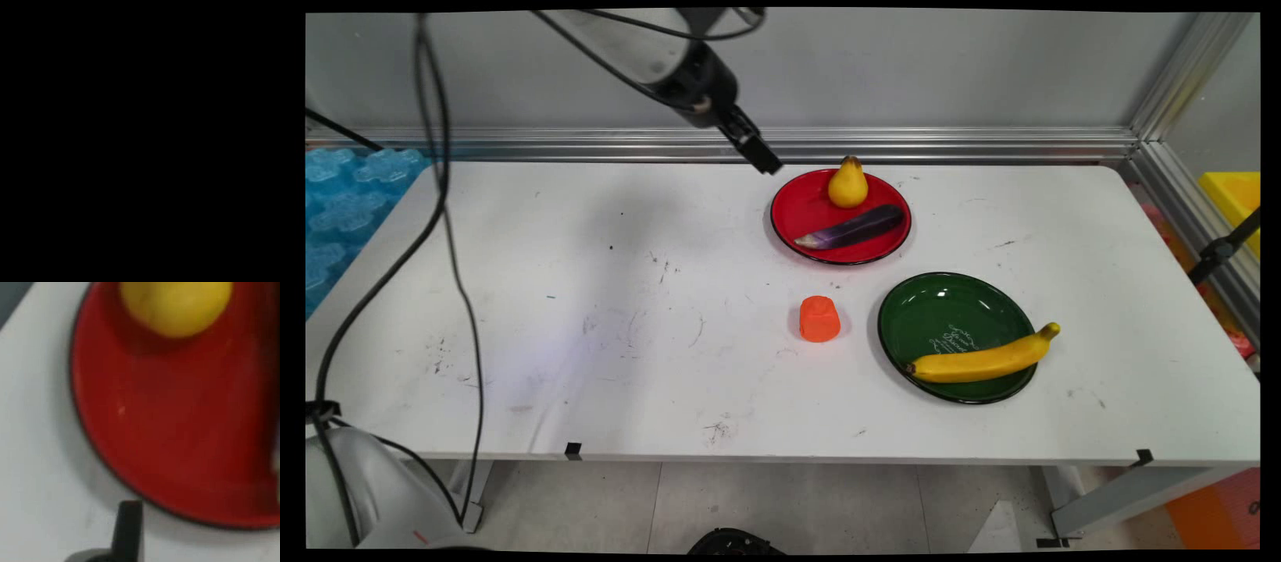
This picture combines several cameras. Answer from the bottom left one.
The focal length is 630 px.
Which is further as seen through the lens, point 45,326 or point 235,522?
point 45,326

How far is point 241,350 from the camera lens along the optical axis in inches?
17.39

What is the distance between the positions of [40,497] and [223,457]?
128mm

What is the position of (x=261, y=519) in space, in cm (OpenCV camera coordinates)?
(7.5, 6.0, 38.9)

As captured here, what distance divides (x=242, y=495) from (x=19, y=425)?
16.5 centimetres

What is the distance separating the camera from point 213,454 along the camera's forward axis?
1.392ft

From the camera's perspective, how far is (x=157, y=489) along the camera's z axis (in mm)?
411

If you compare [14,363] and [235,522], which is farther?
[14,363]

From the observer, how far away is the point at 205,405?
0.435 meters

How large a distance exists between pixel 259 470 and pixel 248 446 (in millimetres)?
18

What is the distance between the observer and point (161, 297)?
41.3 centimetres

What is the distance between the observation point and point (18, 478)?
1.467ft

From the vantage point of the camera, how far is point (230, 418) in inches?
16.93

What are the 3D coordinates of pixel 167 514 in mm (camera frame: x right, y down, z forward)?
(18, 59, 410)

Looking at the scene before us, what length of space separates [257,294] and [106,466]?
0.164 m

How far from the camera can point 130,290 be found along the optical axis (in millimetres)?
428

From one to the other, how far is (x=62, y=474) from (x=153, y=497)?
0.073 metres

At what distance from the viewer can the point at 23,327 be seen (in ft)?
1.571

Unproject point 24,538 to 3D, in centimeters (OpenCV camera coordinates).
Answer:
(-7.7, 7.8, 43.4)

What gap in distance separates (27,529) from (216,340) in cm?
18.4
